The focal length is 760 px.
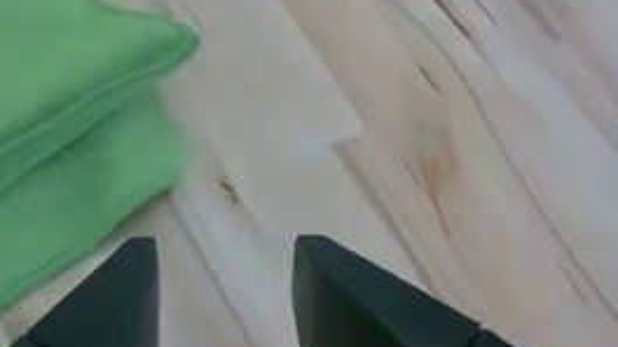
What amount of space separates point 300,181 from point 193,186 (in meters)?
0.05

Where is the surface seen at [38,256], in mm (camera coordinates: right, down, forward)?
(-99, 31, 267)

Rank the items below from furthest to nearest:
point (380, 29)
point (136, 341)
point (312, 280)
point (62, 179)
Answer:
point (380, 29)
point (62, 179)
point (312, 280)
point (136, 341)

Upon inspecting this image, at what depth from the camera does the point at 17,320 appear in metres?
0.26

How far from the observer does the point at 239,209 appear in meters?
0.31

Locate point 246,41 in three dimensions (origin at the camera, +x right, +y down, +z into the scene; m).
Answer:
(-0.029, -0.060, 0.343)

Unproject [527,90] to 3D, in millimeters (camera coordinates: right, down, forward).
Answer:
(102, -41, 392)

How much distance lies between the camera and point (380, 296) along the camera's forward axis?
0.289ft

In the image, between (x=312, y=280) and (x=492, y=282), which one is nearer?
(x=312, y=280)

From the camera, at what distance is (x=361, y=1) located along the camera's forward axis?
14.90 inches

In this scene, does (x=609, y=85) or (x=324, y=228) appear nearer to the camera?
(x=324, y=228)

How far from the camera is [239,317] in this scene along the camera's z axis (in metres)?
0.29

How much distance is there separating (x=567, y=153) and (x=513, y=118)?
0.03 meters

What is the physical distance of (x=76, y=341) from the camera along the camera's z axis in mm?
69

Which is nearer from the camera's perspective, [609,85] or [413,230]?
[413,230]

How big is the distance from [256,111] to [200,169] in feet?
0.13

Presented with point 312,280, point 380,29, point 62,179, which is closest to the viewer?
point 312,280

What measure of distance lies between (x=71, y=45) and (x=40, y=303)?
0.365ft

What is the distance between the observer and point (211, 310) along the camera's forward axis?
285 mm

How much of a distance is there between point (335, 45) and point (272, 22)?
32 millimetres

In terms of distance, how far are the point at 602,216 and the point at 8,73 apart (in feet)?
0.89

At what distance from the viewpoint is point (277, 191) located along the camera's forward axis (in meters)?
0.32

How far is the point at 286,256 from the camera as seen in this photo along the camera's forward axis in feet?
1.00
